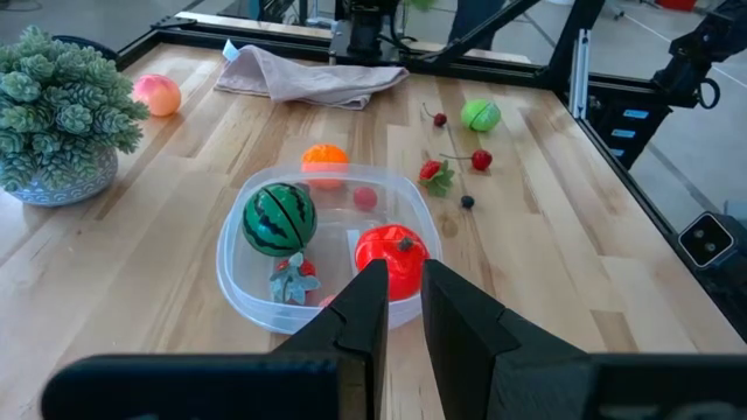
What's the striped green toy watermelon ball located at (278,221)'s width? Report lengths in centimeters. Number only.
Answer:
5.8
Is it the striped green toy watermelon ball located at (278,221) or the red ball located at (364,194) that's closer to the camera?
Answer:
striped green toy watermelon ball
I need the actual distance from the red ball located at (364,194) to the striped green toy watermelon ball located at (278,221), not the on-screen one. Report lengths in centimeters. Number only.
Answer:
11.4
